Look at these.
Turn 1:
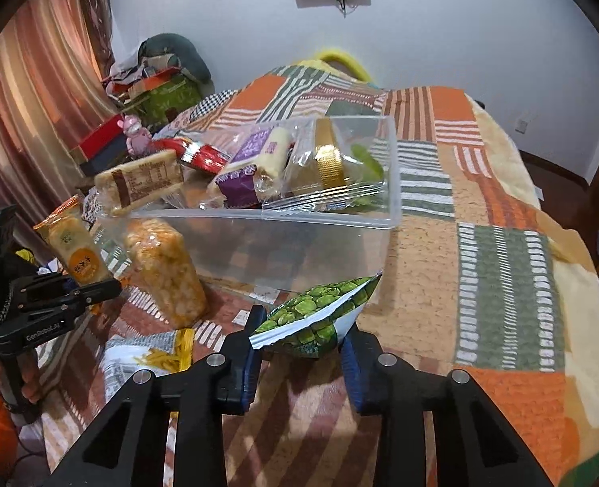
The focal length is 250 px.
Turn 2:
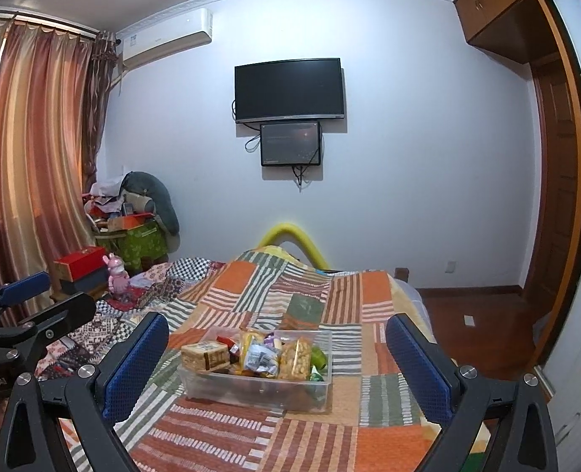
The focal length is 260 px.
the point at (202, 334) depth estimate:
636 mm
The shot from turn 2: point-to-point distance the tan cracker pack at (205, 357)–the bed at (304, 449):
211 mm
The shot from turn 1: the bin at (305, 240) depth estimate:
125 mm
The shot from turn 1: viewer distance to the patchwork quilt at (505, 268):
141 mm
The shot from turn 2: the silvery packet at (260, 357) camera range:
377 mm
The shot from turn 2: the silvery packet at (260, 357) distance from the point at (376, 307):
498 mm
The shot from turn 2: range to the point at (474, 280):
1730 mm
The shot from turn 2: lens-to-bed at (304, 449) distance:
271 mm
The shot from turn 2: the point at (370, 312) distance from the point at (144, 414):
659 mm
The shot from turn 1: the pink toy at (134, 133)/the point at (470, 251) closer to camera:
the point at (470, 251)
